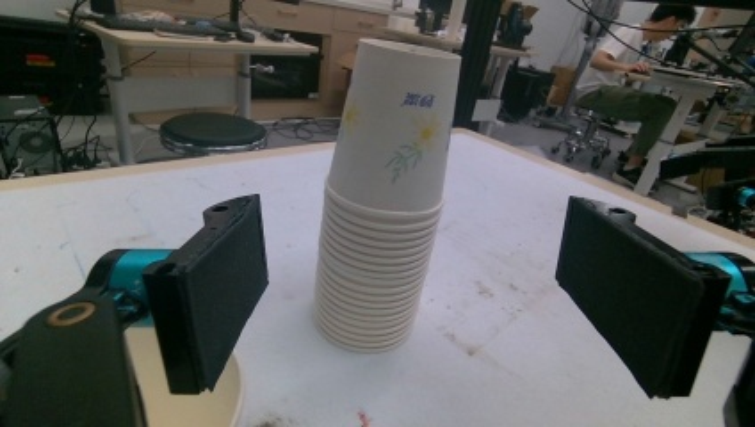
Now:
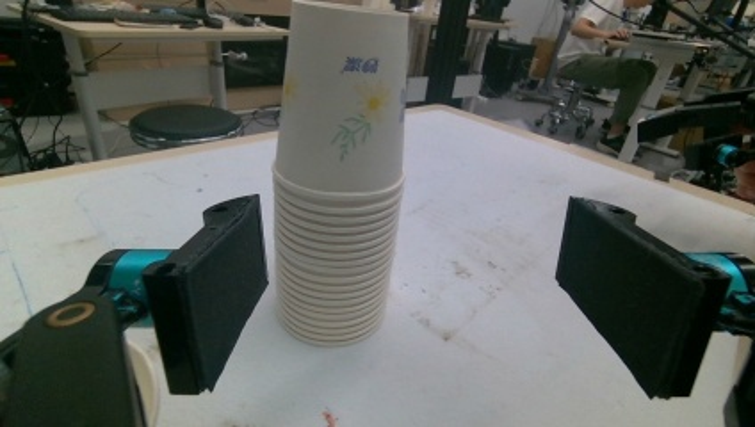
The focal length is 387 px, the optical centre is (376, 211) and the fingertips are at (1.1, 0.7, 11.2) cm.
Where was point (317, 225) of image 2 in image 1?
[364, 238]
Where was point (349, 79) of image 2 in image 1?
[407, 111]
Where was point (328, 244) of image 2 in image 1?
[371, 257]
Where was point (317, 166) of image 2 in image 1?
[371, 186]
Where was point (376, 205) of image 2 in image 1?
[419, 224]
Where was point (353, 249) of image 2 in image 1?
[394, 263]
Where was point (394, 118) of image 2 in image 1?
[442, 147]
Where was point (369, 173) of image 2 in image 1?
[416, 195]
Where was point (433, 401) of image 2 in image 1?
[459, 410]
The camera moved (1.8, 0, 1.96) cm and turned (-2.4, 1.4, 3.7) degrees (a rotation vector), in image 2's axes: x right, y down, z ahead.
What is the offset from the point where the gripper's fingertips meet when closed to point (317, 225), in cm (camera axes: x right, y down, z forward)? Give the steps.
Same point in image 1: (364, 238)
Lens distortion: small
With the camera's turn undone = (364, 238) rotated by (2.4, -1.4, -3.7) degrees = (356, 223)
Parallax in x = 356 − 317 = 39 px
Pixels from centre = 356 − 376 = -20 px
Depth = (focal length × move right − pixels from centre × move ahead) ÷ parallax = (387 × 1.8 − (-20) × 1.96) ÷ 39 = (696.6 − (-39.2)) ÷ 39 = 735.8 ÷ 39 = 18.9 cm
Right of the camera = (x − centre x) × depth ÷ focal length = (317 − 376) × 18.9 ÷ 387 = -2.9 cm
Down from the camera = (y − centre y) × depth ÷ focal length = (225 − 211) × 18.9 ÷ 387 = 0.7 cm
Offset = (right, down, depth) − fingertips = (-2.9, 0.7, 18.9) − (1.1, 0.7, 11.2) = (-4.0, 0.0, 7.7) cm
Would closing now pinch that exact spot? no
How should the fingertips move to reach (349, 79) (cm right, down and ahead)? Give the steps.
Same point in image 1: (407, 111)
Lens distortion: small
With the camera's turn undone = (407, 111) rotated by (2.4, -1.4, -3.7) degrees = (391, 92)
Parallax in x = 391 − 349 = 42 px
Pixels from centre = 391 − 376 = 15 px
Depth = (focal length × move right − pixels from centre × move ahead) ÷ parallax = (387 × 1.8 − 15 × 1.96) ÷ 42 = (696.6 − 29.4) ÷ 42 = 667.2 ÷ 42 = 15.9 cm
Right of the camera = (x − centre x) × depth ÷ focal length = (349 − 376) × 15.9 ÷ 387 = -1.1 cm
Down from the camera = (y − centre y) × depth ÷ focal length = (79 − 211) × 15.9 ÷ 387 = -5.4 cm
Offset = (right, down, depth) − fingertips = (-1.1, -5.4, 15.9) − (1.1, 0.7, 11.2) = (-2.2, -6.1, 4.7) cm
Would closing now pinch that exact spot? no
